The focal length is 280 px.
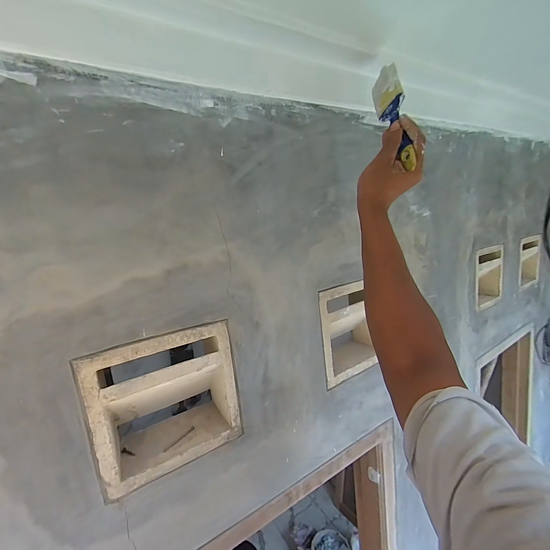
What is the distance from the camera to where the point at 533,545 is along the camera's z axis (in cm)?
16.2

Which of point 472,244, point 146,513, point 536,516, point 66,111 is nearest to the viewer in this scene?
point 536,516

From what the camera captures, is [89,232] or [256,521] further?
[256,521]

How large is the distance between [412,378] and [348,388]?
0.270 meters

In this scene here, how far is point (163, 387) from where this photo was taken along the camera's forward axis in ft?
1.297

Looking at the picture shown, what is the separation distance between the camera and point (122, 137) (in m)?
0.340

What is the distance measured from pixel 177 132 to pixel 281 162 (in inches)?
6.35

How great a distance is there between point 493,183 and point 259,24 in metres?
0.837

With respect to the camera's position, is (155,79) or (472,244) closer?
(155,79)

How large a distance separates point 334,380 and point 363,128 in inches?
19.99

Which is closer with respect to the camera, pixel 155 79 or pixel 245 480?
pixel 155 79

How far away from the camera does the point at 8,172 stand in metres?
0.290

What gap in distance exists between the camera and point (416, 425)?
0.273 meters

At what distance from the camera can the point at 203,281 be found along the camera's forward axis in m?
0.406

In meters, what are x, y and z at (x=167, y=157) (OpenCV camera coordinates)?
(-0.144, -0.156, 0.368)

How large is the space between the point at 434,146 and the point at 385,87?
1.104 feet

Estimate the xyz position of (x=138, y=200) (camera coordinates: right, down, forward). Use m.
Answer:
(-0.175, -0.095, 0.355)

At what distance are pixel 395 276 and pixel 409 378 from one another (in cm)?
13.5

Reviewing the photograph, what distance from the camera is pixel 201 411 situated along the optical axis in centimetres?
51.0

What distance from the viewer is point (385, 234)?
1.313 ft

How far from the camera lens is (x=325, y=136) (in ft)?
1.630

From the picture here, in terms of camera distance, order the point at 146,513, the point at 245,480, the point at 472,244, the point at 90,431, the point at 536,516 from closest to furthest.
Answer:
the point at 536,516
the point at 90,431
the point at 146,513
the point at 245,480
the point at 472,244

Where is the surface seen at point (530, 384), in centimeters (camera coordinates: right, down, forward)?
(121.1, 52.0, 131.1)
